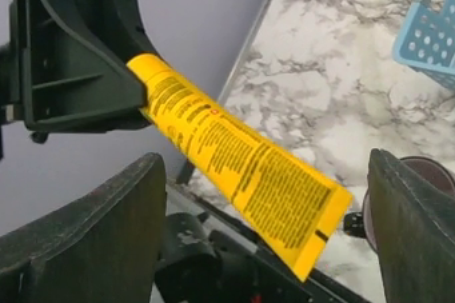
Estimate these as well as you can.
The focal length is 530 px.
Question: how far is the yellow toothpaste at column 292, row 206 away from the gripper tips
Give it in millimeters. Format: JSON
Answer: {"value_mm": 82}

